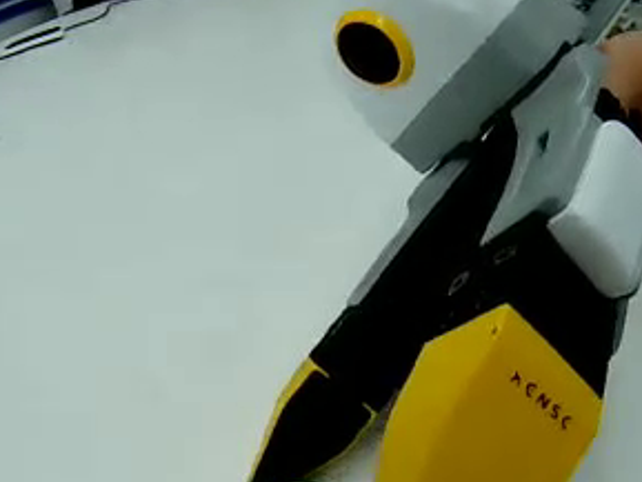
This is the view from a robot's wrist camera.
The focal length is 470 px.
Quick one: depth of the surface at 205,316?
approx. 0.200 m
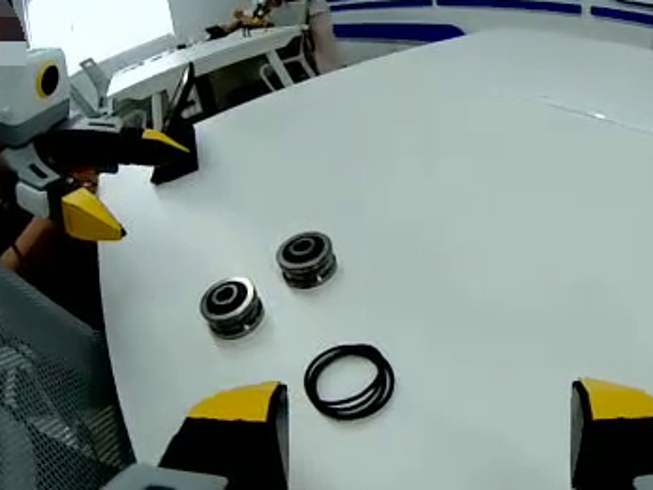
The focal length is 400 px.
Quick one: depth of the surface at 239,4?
approx. 3.615 m
